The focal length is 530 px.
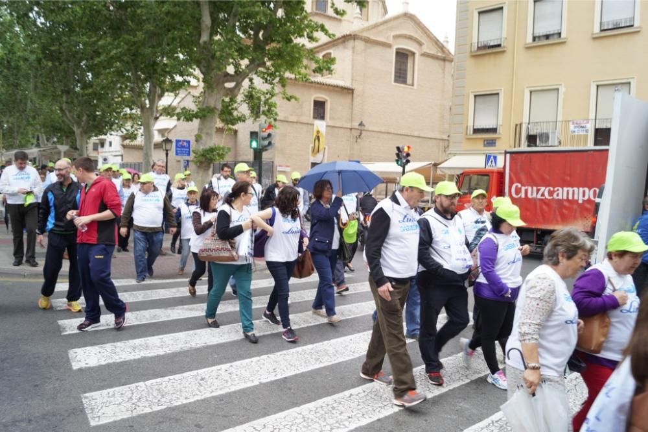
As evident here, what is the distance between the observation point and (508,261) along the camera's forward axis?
15.9 ft

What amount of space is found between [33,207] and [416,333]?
7270mm

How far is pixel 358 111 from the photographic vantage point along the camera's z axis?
3653 centimetres

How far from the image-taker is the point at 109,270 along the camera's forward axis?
19.9 feet

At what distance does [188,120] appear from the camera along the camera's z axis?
57.8ft

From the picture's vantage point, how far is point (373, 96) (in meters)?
37.2

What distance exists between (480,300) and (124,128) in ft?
118

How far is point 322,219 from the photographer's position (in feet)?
22.2

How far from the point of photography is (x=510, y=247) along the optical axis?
489 cm

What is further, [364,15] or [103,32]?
[364,15]

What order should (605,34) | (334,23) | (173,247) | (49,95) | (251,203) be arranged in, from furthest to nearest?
(334,23), (49,95), (605,34), (173,247), (251,203)

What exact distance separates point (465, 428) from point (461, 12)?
23.8 meters

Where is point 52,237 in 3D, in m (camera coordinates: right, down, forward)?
(-3.43, 0.27, 6.64)

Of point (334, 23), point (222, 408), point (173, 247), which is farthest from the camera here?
point (334, 23)

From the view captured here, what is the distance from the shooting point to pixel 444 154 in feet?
135

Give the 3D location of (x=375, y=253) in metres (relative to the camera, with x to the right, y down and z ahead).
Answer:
(0.43, 0.31, 4.41)

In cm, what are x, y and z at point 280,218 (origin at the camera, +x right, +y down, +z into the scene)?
(-52, 3, 626)

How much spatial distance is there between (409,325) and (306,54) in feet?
45.5

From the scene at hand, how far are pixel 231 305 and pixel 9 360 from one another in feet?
10.6

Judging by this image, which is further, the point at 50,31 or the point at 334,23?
the point at 334,23

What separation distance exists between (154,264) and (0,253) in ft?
9.95

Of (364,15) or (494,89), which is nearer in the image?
(494,89)

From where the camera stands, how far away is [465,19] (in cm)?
2427
